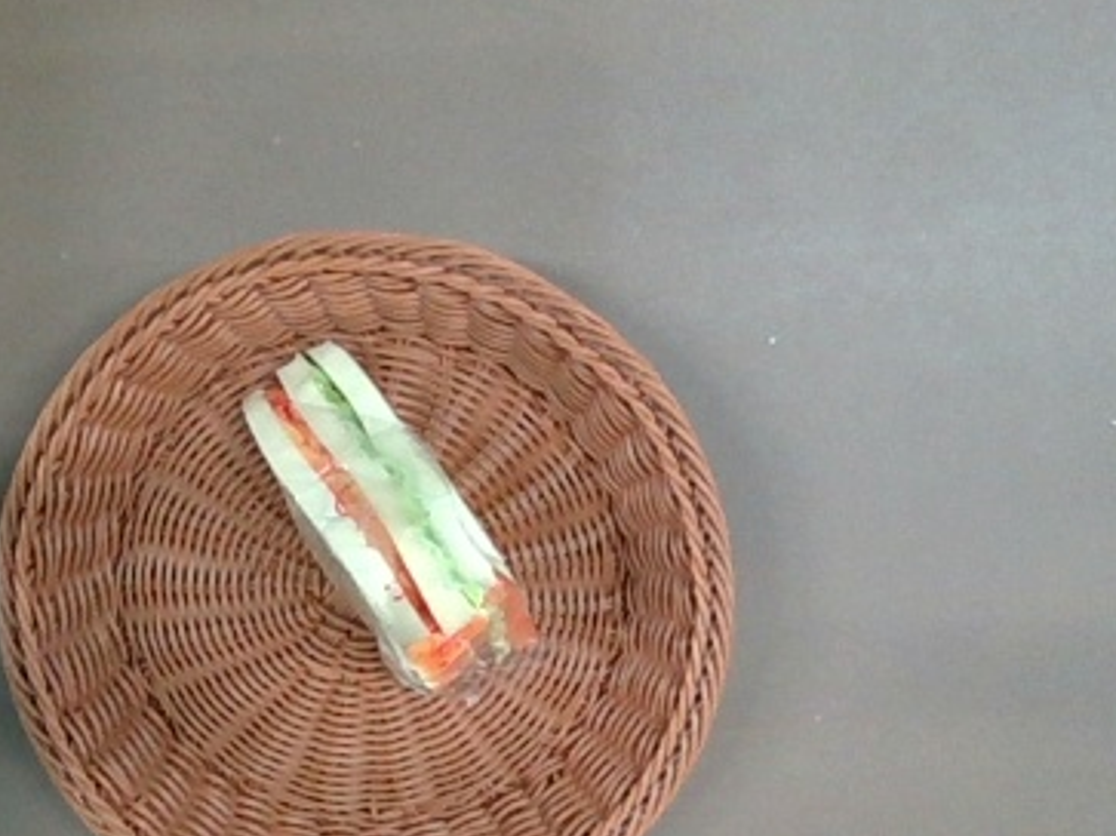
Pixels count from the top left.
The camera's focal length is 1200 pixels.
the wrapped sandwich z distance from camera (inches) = 15.8
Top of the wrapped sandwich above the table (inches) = 5.2
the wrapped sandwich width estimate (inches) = 2.1
